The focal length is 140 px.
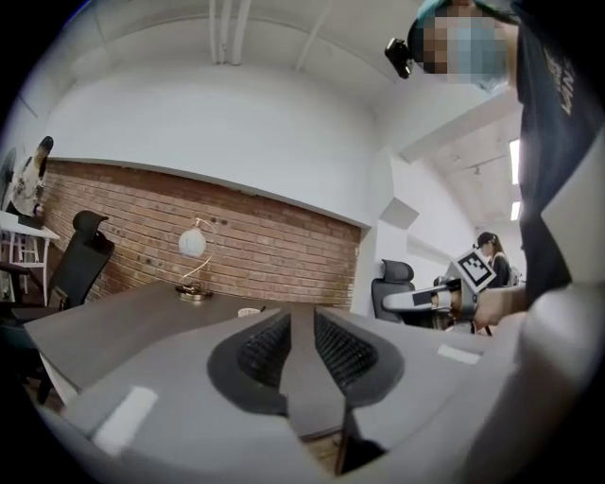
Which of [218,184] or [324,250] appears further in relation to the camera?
[324,250]

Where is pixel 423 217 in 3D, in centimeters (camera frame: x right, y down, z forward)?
(144.9, -27.0, 141.8)

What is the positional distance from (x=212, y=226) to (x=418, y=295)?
3.227 feet

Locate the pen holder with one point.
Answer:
(249,311)

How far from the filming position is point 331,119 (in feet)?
3.528

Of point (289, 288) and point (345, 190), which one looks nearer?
point (289, 288)

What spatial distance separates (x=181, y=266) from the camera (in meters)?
0.700

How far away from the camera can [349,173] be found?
1.066m

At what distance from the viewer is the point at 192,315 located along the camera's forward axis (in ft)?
1.417

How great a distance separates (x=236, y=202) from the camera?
0.862m

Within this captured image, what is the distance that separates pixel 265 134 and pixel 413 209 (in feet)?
4.224

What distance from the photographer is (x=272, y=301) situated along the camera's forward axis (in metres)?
0.879

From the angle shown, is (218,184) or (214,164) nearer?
(214,164)

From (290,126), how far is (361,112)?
3.527 ft

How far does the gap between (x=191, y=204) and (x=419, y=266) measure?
2.454m

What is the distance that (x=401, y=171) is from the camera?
39.82 inches

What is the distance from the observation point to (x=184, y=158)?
0.634 m

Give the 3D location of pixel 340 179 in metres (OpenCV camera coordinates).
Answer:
(0.280, -0.469, 1.026)
